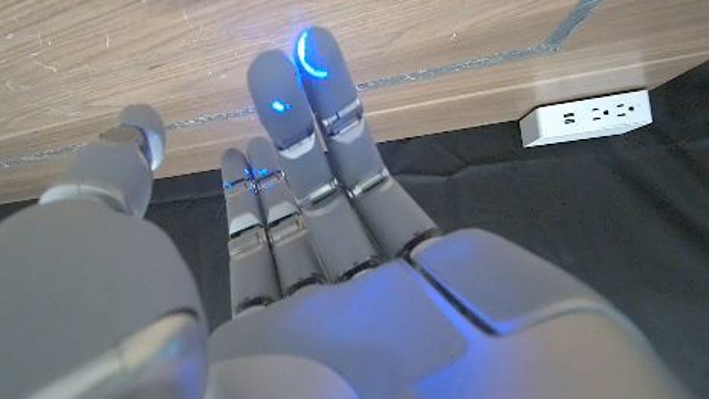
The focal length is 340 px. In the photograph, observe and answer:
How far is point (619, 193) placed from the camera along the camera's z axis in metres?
0.60

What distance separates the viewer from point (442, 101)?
1.568 feet

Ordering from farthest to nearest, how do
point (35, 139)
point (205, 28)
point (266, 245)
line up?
point (35, 139) → point (205, 28) → point (266, 245)

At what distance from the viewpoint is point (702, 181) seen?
56.8 cm

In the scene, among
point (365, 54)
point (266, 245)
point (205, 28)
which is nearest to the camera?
point (266, 245)

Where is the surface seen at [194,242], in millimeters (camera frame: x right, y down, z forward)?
(-337, 83, 670)

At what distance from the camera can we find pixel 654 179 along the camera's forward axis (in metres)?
0.59

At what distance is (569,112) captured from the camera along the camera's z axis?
0.56 m

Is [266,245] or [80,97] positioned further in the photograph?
[80,97]

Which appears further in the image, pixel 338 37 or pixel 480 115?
pixel 480 115

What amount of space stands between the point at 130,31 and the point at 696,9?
467 mm

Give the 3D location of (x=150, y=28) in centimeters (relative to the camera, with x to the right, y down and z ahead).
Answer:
(-14.8, -11.4, 22.8)

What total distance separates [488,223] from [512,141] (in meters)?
0.13

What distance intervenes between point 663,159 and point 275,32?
0.60 meters

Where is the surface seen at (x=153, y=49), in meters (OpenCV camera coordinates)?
(-0.160, -0.110, 0.251)

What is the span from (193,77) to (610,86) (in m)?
0.54

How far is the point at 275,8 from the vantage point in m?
0.23

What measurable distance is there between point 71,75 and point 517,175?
62.4 cm

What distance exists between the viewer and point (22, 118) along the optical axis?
1.054ft

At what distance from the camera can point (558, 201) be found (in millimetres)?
608

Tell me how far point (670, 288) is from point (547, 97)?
0.31 metres

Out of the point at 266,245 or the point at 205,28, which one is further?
the point at 205,28

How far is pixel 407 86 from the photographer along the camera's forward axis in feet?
1.35
